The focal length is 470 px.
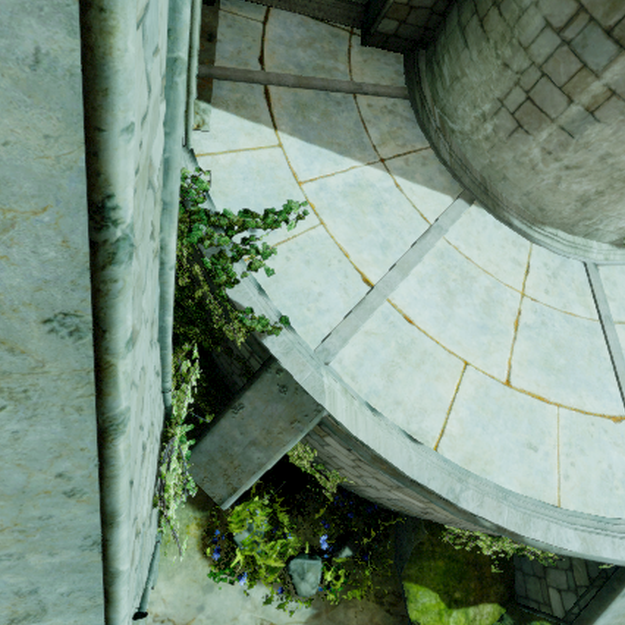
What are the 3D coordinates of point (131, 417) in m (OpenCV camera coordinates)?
(-0.63, 0.35, 1.75)

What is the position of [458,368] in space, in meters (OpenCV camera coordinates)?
(1.93, 0.71, 6.15)

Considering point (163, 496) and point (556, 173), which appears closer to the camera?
point (163, 496)

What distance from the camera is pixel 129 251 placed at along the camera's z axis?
120 centimetres

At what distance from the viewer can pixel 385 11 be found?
6.86 meters

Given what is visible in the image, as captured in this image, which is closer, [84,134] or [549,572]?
[84,134]

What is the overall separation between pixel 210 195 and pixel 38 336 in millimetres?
4955

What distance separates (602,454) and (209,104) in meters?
7.18

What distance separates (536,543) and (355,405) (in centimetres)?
267

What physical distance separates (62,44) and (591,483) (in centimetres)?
720

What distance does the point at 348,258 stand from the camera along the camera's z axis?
6.23 m

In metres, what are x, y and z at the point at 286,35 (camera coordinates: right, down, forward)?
(-0.41, -4.51, 7.18)

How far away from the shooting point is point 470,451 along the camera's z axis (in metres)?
5.85

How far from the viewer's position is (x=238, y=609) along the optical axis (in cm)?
830

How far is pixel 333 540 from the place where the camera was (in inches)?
335

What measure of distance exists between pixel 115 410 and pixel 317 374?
13.2ft

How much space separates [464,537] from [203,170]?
6.89 meters

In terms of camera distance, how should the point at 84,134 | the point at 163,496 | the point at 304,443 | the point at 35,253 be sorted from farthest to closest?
the point at 304,443
the point at 163,496
the point at 35,253
the point at 84,134

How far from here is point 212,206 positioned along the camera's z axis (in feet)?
19.4

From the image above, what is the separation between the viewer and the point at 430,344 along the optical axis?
6158mm

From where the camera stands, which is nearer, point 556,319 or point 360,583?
point 556,319

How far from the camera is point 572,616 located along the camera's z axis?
7.24 meters

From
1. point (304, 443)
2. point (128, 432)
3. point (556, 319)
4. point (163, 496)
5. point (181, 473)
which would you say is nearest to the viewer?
point (128, 432)
